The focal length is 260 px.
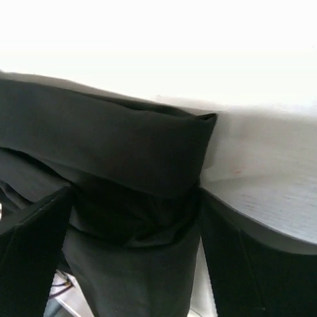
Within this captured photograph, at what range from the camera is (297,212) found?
115mm

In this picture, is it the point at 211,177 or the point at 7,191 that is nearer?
the point at 211,177

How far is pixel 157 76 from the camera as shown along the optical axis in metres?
0.116

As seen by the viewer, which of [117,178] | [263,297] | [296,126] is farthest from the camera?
[117,178]

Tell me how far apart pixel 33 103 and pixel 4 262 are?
10.2 centimetres

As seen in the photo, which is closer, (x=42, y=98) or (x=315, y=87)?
(x=315, y=87)

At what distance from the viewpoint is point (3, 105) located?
15.9 centimetres

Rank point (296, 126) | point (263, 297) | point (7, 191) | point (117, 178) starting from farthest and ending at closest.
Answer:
point (7, 191) > point (117, 178) > point (296, 126) > point (263, 297)

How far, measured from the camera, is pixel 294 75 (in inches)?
3.31

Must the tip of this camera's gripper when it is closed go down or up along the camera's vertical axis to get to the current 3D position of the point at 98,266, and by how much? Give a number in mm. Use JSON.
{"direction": "down", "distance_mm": 43}

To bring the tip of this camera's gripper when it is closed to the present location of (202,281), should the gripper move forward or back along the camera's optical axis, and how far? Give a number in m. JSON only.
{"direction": "forward", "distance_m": 0.058}

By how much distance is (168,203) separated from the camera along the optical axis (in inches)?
4.98

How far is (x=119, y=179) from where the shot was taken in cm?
12.7

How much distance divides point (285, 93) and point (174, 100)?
0.046 m

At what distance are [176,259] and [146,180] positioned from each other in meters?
0.048

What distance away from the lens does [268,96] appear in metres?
0.092

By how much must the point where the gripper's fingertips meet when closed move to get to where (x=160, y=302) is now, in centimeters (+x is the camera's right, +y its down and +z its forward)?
(1.5, 6.7, 0.4)

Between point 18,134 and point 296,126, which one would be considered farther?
point 18,134

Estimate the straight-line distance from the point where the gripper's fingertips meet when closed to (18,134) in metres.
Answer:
0.080

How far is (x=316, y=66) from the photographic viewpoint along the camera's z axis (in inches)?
3.12

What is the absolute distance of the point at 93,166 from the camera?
0.433 feet

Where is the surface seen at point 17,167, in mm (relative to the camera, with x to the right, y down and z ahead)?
(-95, 6, 168)

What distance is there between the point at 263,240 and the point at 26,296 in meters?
0.083

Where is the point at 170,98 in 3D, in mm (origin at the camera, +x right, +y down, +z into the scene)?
(5, -27, 119)

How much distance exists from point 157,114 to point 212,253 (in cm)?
6.7

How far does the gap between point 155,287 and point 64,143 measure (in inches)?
3.73

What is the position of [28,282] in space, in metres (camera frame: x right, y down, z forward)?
(-0.047, 0.045, 0.089)
